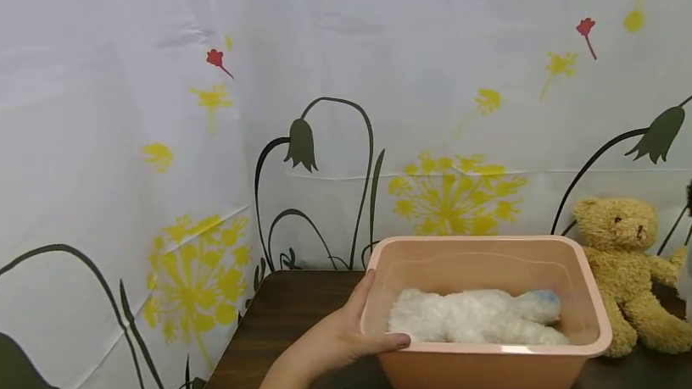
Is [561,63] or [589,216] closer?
[561,63]

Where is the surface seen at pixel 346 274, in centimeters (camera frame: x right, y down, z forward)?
(0.1, 19.2, 90.1)

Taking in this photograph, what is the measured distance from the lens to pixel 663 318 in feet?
1.86

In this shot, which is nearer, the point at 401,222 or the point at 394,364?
the point at 394,364

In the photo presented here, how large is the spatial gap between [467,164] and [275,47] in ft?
1.21

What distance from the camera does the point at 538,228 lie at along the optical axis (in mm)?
756

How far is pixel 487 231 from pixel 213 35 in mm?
578

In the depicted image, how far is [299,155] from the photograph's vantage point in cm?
77.3

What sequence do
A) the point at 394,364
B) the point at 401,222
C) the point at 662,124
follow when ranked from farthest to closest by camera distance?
the point at 401,222
the point at 662,124
the point at 394,364

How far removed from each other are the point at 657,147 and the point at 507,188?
0.26m

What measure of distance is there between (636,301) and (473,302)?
28.7 cm

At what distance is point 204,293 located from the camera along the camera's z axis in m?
0.73

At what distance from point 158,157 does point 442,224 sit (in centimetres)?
48.3

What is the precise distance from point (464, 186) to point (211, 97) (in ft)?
1.43

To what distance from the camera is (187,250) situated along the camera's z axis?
693mm

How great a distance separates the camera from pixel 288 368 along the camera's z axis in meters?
0.47

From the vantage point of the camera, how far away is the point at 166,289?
654mm

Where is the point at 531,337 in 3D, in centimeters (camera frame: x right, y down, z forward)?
(28.3, 24.4, 59.1)

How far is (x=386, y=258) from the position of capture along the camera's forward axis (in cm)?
64.5

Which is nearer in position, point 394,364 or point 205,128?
point 394,364

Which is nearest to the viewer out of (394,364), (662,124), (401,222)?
(394,364)

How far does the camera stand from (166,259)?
673 mm

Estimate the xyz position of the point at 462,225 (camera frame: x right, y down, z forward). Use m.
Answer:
(0.225, 0.067, 0.778)
